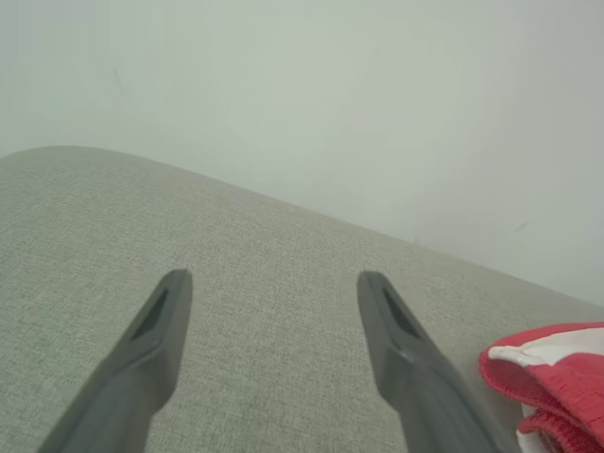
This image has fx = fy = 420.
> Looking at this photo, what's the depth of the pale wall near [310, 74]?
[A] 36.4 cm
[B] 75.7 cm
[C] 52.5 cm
C
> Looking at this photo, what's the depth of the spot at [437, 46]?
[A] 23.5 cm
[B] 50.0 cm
B
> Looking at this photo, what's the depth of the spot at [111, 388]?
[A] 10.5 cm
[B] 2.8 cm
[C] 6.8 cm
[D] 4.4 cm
C
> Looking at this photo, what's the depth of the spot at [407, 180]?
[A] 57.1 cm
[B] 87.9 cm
A
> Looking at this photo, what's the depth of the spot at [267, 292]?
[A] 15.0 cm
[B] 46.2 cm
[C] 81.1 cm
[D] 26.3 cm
D
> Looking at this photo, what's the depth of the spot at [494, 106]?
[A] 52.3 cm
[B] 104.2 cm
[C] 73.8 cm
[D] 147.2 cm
A
